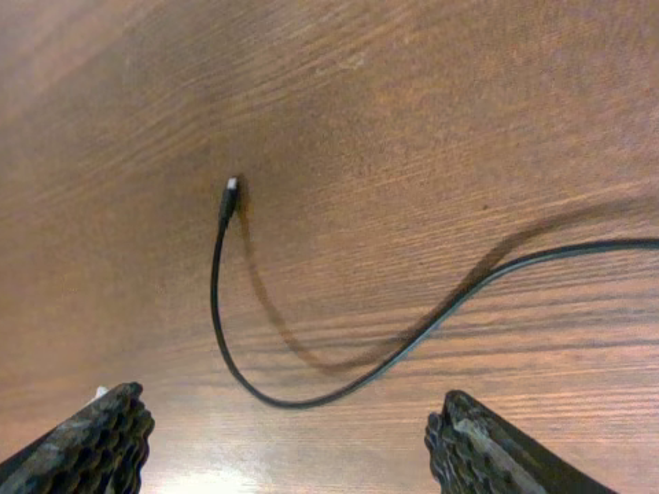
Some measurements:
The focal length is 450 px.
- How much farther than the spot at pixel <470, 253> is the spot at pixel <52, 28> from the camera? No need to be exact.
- around 130 mm
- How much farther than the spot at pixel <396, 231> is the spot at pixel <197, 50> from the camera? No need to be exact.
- around 51 mm
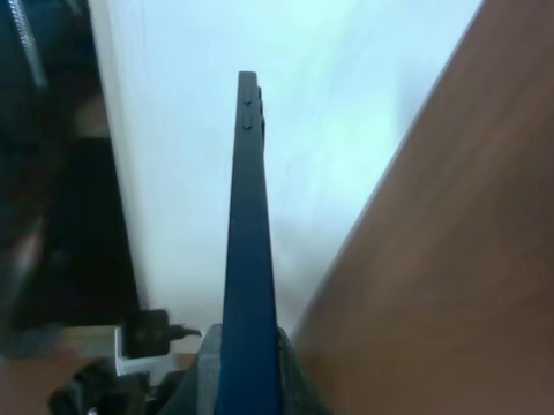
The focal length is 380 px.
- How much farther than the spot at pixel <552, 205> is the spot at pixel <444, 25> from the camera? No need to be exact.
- around 98 mm
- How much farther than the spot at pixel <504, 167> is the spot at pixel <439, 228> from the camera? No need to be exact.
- around 88 mm
